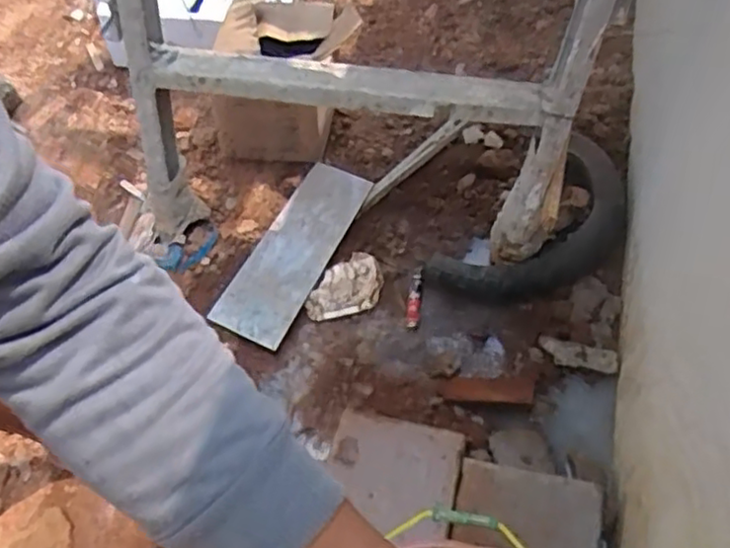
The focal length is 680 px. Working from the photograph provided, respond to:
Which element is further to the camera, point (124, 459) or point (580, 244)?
point (580, 244)

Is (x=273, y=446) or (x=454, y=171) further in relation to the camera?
(x=454, y=171)

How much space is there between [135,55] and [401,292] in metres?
0.63

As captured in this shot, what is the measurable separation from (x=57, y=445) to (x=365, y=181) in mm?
1181

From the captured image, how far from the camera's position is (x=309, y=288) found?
1.33m

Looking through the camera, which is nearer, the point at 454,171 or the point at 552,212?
the point at 552,212

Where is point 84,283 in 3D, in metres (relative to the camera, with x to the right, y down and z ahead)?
(-0.121, 0.004, 0.294)

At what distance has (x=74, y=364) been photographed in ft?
0.95

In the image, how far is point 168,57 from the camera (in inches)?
43.29

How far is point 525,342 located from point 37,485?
85.3 centimetres

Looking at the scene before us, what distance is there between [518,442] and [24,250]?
963mm

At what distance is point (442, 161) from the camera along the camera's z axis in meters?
1.52

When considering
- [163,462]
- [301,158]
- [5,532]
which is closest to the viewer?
[163,462]

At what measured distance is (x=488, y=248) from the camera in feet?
4.55

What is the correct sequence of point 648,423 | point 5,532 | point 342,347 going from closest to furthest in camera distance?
1. point 648,423
2. point 5,532
3. point 342,347

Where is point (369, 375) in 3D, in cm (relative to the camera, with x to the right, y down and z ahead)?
(0.9, 18.1, 123.7)

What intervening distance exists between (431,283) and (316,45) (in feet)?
1.85

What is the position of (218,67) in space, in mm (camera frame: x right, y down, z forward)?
(-238, -337, 1096)

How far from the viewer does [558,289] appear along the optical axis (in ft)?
4.16

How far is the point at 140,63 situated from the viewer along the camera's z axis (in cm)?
108.0

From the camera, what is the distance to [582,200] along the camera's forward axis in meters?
1.35

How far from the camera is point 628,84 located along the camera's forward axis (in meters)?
1.57

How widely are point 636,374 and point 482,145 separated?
2.196ft
